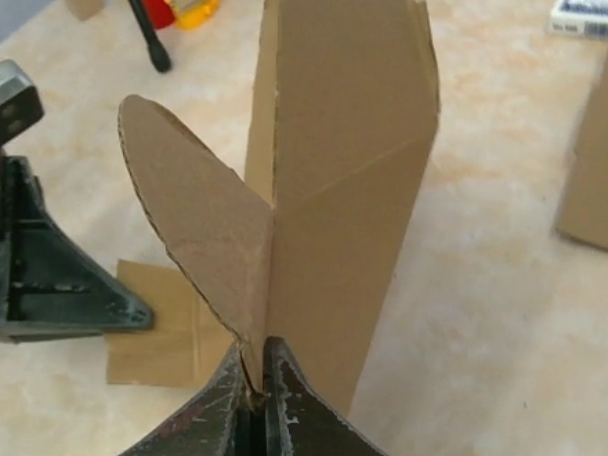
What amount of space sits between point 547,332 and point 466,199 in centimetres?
11.0

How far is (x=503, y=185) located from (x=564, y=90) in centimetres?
10.3

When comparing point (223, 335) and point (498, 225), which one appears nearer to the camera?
point (223, 335)

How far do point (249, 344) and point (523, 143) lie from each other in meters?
0.363

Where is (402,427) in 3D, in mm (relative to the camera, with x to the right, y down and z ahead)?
(54, 110, 326)

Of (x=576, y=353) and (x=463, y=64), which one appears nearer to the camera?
(x=576, y=353)

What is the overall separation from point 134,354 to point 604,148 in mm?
318

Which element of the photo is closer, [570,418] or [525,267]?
[570,418]

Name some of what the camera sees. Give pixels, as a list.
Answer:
- box panel (342, 141)

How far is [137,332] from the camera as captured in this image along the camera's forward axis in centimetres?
33.9

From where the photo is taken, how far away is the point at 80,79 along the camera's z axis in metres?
0.616

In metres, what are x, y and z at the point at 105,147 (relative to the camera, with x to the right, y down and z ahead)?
(-0.180, -0.072, 0.538)

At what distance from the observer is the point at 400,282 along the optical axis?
1.261 feet

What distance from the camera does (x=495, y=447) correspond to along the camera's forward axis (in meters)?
0.310

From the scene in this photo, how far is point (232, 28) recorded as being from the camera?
0.611 m

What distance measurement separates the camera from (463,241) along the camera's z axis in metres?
0.394

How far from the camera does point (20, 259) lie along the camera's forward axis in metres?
0.323

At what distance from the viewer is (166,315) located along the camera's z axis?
34.5 centimetres
